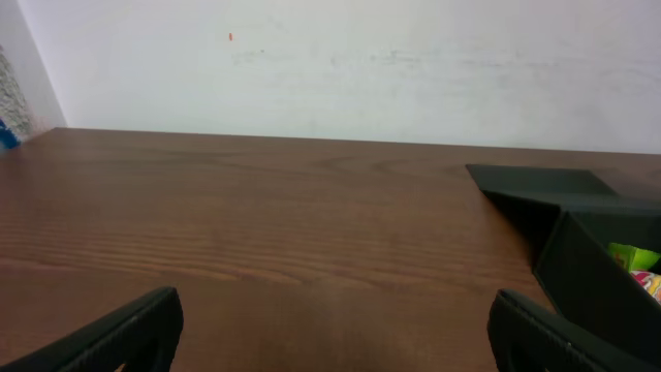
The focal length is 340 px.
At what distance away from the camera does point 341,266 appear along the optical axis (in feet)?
1.112

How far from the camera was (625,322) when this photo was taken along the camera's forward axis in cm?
22.8

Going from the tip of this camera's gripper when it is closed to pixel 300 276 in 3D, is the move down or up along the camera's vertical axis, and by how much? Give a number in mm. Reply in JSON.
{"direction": "down", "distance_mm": 53}

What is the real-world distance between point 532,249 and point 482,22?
0.345 metres

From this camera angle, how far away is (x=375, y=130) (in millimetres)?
601

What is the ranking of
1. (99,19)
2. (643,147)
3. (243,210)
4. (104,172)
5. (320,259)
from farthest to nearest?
(643,147), (99,19), (104,172), (243,210), (320,259)

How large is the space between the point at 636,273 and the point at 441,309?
0.173 metres

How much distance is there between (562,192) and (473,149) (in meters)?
0.160

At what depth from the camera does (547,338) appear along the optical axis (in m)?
0.070

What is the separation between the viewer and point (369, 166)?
0.520m

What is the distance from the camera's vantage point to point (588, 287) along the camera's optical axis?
0.868 ft

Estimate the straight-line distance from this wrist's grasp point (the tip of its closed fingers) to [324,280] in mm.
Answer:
233

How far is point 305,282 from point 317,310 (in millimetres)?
35

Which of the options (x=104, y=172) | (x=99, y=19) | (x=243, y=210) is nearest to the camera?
(x=243, y=210)

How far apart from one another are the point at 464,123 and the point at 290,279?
1.402 ft

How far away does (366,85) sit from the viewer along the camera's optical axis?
56.0cm

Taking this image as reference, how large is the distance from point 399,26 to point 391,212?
293 mm

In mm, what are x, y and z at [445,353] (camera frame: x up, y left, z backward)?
(-130, -88, -260)

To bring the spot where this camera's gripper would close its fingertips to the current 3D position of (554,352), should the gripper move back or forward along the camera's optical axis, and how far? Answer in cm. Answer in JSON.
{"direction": "back", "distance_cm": 2.7}

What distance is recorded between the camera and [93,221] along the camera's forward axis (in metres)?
0.387

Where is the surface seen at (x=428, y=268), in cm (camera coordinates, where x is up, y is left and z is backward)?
(-8.2, -9.7, -33.9)

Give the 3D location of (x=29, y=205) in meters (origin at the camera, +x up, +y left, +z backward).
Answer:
(-0.023, 0.377, -0.412)

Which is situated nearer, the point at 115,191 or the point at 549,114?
the point at 115,191

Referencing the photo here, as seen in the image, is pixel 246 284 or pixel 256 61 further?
pixel 256 61

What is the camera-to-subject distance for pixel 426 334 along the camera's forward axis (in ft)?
0.901

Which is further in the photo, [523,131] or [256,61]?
[523,131]

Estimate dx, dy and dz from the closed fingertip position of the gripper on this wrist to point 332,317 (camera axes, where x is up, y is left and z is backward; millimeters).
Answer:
(-78, 0, -191)
